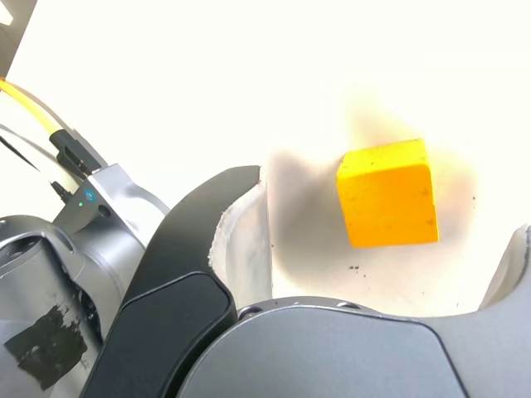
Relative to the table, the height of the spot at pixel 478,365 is 139 mm.
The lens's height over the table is 182 mm.
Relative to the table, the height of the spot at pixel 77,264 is 73 mm.
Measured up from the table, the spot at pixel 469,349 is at 136 mm.
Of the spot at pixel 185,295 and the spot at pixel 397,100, the spot at pixel 185,295 is higher.
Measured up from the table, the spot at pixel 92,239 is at 47 mm.
